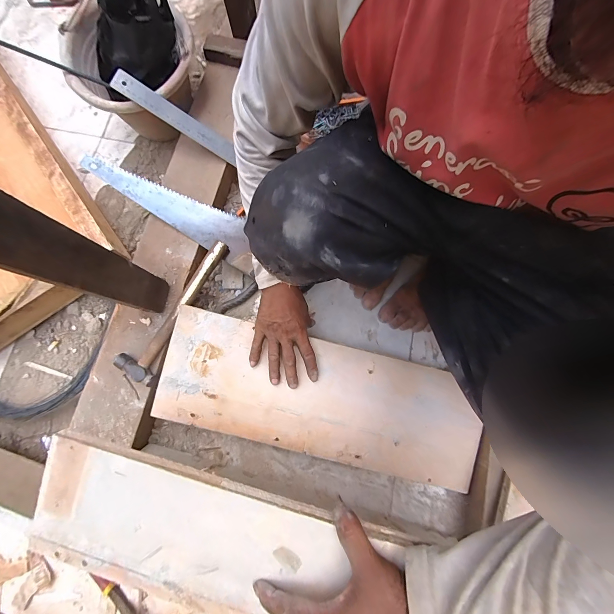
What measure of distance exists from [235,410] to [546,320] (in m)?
0.457

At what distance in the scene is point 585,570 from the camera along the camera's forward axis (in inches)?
8.26

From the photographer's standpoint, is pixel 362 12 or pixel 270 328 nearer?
pixel 362 12

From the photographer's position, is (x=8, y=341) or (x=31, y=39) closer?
(x=8, y=341)

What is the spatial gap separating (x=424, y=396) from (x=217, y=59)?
0.836 metres

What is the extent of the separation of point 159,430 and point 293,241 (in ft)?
1.654

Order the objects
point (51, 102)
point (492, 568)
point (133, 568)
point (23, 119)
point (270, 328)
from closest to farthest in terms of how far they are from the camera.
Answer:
point (492, 568) → point (133, 568) → point (270, 328) → point (23, 119) → point (51, 102)

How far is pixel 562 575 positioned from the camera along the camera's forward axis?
8.49 inches

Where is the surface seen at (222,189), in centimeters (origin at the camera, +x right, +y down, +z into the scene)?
(-18.2, -25.2, 61.7)

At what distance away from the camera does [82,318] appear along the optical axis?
60.6cm

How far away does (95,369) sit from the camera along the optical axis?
518 mm

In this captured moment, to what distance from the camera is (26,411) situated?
54.1 cm

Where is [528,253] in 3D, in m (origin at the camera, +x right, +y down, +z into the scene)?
(0.226, -0.054, 0.293)

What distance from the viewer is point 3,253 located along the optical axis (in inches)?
10.14

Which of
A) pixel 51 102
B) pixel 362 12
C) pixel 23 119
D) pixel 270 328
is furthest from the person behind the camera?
pixel 51 102

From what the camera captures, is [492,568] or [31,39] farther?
[31,39]

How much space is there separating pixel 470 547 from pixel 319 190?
353 millimetres

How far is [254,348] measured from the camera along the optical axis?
1.598ft

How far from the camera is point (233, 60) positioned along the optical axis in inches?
25.00

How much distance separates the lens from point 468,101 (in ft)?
0.641

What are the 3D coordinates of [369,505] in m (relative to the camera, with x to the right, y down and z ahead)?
(0.114, 0.363, 0.524)

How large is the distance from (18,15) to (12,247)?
1037 mm

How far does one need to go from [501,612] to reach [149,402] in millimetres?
523
